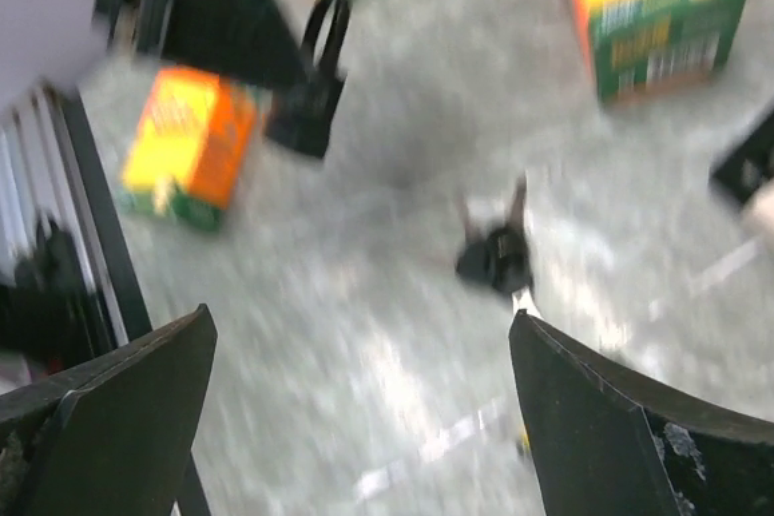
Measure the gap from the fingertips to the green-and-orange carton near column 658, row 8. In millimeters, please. About 230 millimeters
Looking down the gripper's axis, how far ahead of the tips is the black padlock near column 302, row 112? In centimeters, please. About 14.0 centimeters
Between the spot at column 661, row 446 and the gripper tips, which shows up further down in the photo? The spot at column 661, row 446
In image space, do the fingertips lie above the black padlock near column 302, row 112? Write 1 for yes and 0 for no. 0
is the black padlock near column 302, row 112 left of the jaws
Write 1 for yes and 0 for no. 1
